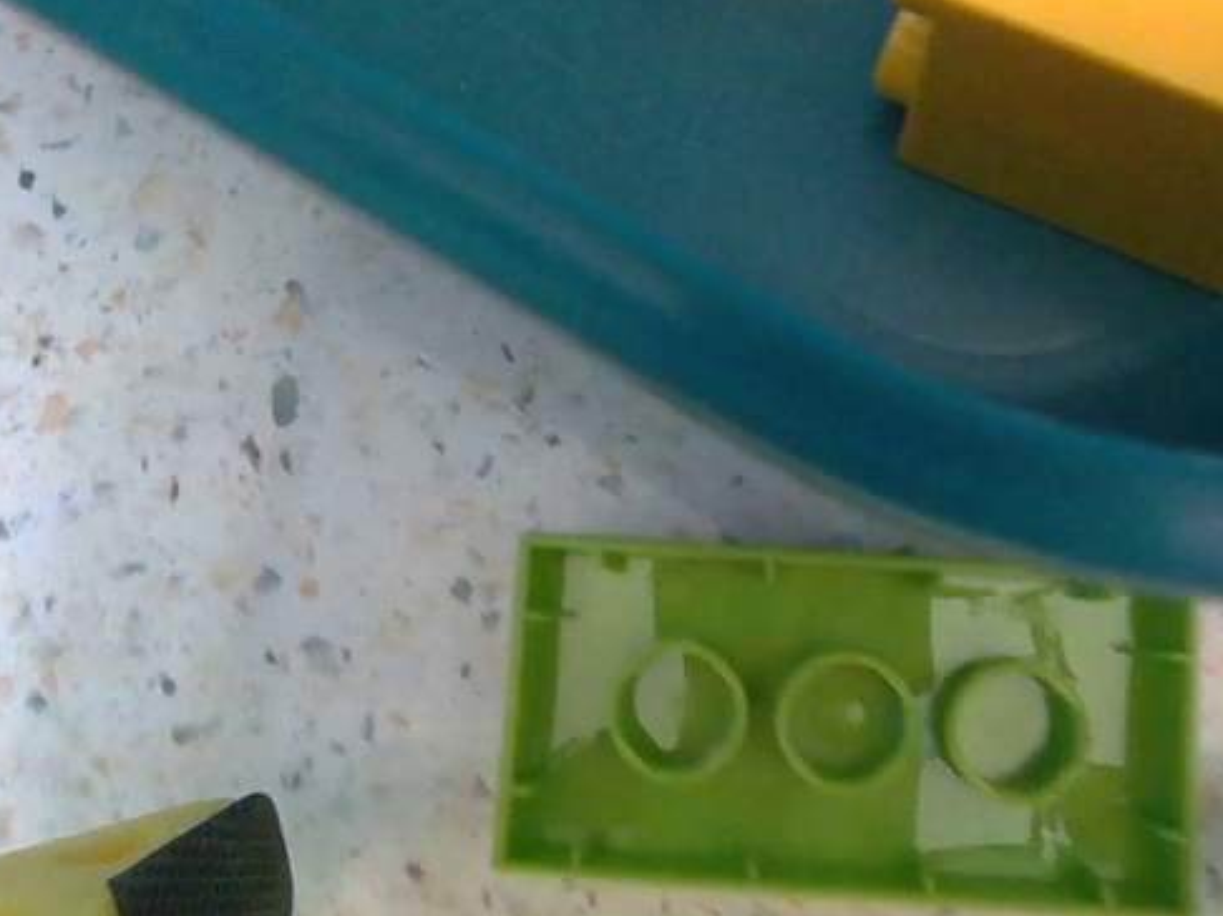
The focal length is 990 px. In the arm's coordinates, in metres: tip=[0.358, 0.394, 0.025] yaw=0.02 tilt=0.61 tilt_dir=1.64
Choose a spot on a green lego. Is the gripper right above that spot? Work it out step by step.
Green lego: pixel (844, 728)
Where the gripper would land: (760, 851)
Error right in the picture: about 0.008 m
Error up in the picture: about 0.011 m
Picture right, in the arm's axes = (cos(yaw), sin(yaw)) = (cos(0.02), sin(0.02)) = (1.000, 0.020)
Picture up, in the arm's axes = (-sin(yaw), cos(yaw)) = (-0.020, 1.000)
Move = error right * picture right + error up * picture up = 0.008 * (1.000, 0.020) + 0.011 * (-0.020, 1.000) = (0.008, 0.011) m
Goal = tip + move = (0.358, 0.394) + (0.008, 0.011) = (0.366, 0.405) m
Length of the move = sqrt(0.008^2 + 0.011^2) = 0.014 m
Lined up (within 0.02 m)? 0.014 < 0.02, so yes
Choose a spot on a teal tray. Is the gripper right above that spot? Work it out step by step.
Teal tray: pixel (690, 285)
Where the gripper would land: (760, 851)
Error right in the picture: about 0.000 m
Error up in the picture: about 0.034 m
Picture right, in the arm's axes = (cos(yaw), sin(yaw)) = (cos(0.02), sin(0.02)) = (1.000, 0.020)
Picture up, in the arm's axes = (-sin(yaw), cos(yaw)) = (-0.020, 1.000)
Move = error right * picture right + error up * picture up = 0.000 * (1.000, 0.020) + 0.034 * (-0.020, 1.000) = (-0.001, 0.034) m
Goal = tip + move = (0.358, 0.394) + (-0.001, 0.034) = (0.357, 0.428) m
Length of the move = sqrt((-0.001)^2 + 0.034^2) = 0.034 m
Lined up (within 0.02 m)? 0.034 >= 0.02, so no
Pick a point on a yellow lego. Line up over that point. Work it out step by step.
Yellow lego: pixel (1196, 49)
Where the gripper would land: (760, 851)
Error right in the picture: about 0.035 m
Error up in the picture: about 0.063 m
Picture right, in the arm's axes = (cos(yaw), sin(yaw)) = (cos(0.02), sin(0.02)) = (1.000, 0.020)
Picture up, in the arm's axes = (-sin(yaw), cos(yaw)) = (-0.020, 1.000)
Move = error right * picture right + error up * picture up = 0.035 * (1.000, 0.020) + 0.063 * (-0.020, 1.000) = (0.034, 0.064) m
Goal = tip + move = (0.358, 0.394) + (0.034, 0.064) = (0.392, 0.458) m
Length of the move = sqrt(0.034^2 + 0.064^2) = 0.072 m
Lined up before the move (within 0.02 m)? 0.072 >= 0.02, so no
